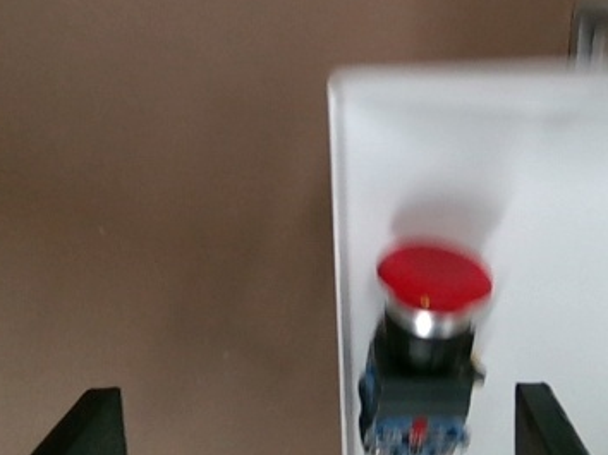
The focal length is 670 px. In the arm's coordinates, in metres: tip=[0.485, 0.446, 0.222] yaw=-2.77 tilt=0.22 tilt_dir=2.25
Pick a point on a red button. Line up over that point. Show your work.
Red button: at (428, 357)
Going straight down, the gripper lands at: (314, 133)
Offset right in the picture ≈ 0.034 m
Offset up in the picture ≈ -0.018 m
Picture right, in the arm's axes = (cos(yaw), sin(yaw)) = (cos(-2.77), sin(-2.77)) = (-0.932, -0.363)
Picture up, in the arm's axes = (-sin(yaw), cos(yaw)) = (0.363, -0.932)
Move = offset right × picture right + offset up × picture up = 0.034 × (-0.932, -0.363) + (-0.018) × (0.363, -0.932) = (-0.038, 0.004) m
Goal = tip + move = (0.485, 0.446) + (-0.038, 0.004) = (0.447, 0.450) m
Length of the move = √((-0.038)² + 0.004²) = 0.038 m
Already lined up (within 0.02 m)? 0.038 ≥ 0.02, so no
